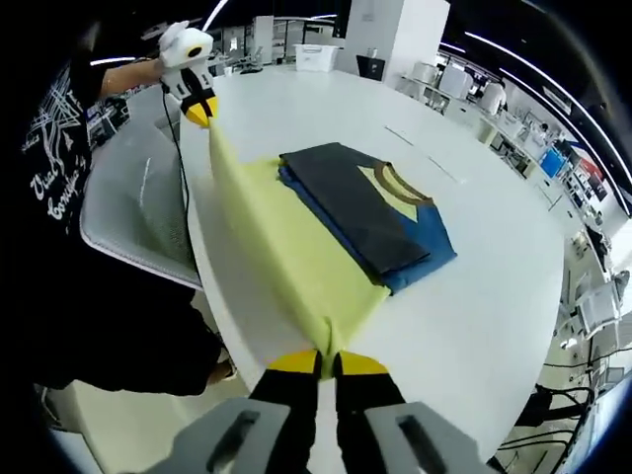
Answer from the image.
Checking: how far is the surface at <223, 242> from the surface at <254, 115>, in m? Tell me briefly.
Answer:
The estimated distance from the surface at <254, 115> to the surface at <223, 242> is 0.480 m.
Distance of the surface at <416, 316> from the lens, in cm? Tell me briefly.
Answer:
Measured from the camera, the surface at <416, 316> is 23.9 cm away.
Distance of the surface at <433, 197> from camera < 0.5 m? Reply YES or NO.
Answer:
YES
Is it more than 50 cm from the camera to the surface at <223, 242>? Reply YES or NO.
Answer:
NO
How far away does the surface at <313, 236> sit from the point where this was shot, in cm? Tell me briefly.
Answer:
The surface at <313, 236> lies at roughly 28.6 cm from the camera.
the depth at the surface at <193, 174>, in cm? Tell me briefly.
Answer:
From where the picture was taken, the surface at <193, 174> is about 34.3 cm away.
